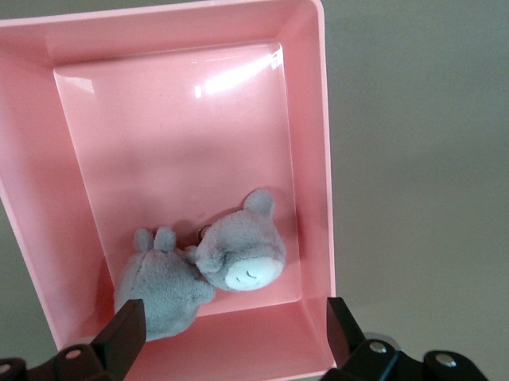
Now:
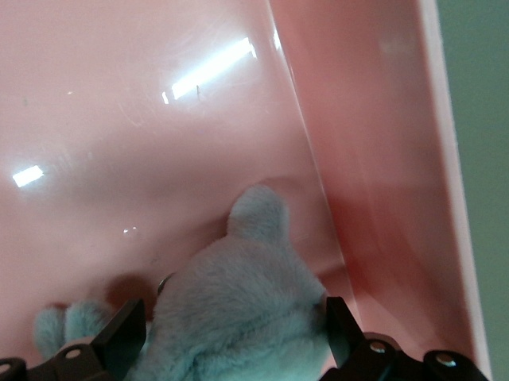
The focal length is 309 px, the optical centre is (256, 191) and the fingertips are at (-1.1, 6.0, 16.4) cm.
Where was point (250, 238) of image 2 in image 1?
[254, 212]
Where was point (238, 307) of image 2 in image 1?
[247, 237]
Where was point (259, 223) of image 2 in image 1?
[260, 207]
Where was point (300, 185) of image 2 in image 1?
[284, 194]
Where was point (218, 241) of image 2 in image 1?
[239, 211]
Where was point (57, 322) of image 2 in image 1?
[148, 235]
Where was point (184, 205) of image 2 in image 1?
[224, 190]
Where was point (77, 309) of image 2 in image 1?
[163, 230]
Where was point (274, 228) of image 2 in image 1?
[266, 211]
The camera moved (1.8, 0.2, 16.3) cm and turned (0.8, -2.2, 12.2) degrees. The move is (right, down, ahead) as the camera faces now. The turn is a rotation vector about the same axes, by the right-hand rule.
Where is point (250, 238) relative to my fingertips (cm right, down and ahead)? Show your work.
Match in image 1: (254, 212)
Lens distortion: small
With the camera's turn undone = (254, 212) rotated by (-0.8, 2.2, -12.2) degrees = (271, 215)
Disparity in y = 215 - 238 = -23 px
Pixels from centre = 215 - 191 = 24 px
Depth = (focal length * move down - pixels from centre * move ahead) / disparity = (309 * 0.2 - 24 * 16.3) / (-23) = (61.8 - 391.2) / (-23) = -329.4 / (-23) = 14.3 cm
Right of the camera = (x - centre x) * depth / focal length = (250 - 256) * 14.3 / 309 = -0.3 cm
Down from the camera = (y - centre y) * depth / focal length = (238 - 191) * 14.3 / 309 = 2.2 cm
Offset = (right, down, depth) - fingertips = (-0.3, 2.2, 14.3) - (-1.1, 6.0, 16.4) = (0.8, -3.8, -2.1) cm
Between the fingers? no
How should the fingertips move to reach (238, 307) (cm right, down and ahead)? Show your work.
Match in image 1: (247, 237)
Lens distortion: small
With the camera's turn undone = (247, 237) rotated by (-0.8, 2.2, -12.2) degrees = (269, 241)
Disparity in y = 241 - 307 = -66 px
Pixels from centre = 241 - 191 = 50 px
Depth = (focal length * move down - pixels from centre * move ahead) / disparity = (309 * 0.2 - 50 * 16.3) / (-66) = (61.8 - 815) / (-66) = -753.2 / (-66) = 11.4 cm
Right of the camera = (x - centre x) * depth / focal length = (238 - 256) * 11.4 / 309 = -0.7 cm
Down from the camera = (y - centre y) * depth / focal length = (307 - 191) * 11.4 / 309 = 4.3 cm
Offset = (right, down, depth) - fingertips = (-0.7, 4.3, 11.4) - (-1.1, 6.0, 16.4) = (0.4, -1.7, -5.0) cm
Between the fingers? no
